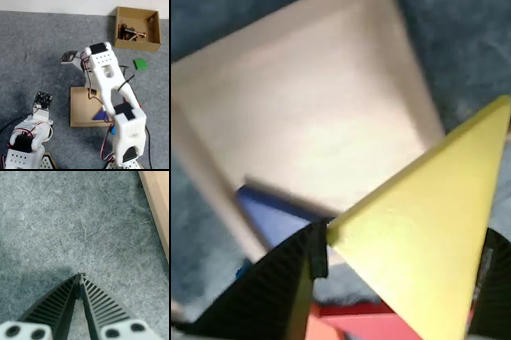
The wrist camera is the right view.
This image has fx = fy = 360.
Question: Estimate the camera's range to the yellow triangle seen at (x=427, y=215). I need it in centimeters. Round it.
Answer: ~11 centimeters

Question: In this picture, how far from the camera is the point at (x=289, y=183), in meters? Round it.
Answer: ~0.18 meters

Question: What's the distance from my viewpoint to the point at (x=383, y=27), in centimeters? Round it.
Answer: ~13 centimeters

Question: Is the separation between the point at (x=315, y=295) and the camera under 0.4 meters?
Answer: Yes

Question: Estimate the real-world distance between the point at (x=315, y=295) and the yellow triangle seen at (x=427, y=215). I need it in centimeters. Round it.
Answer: ~14 centimeters

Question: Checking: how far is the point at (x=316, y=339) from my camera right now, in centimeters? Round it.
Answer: ~23 centimeters

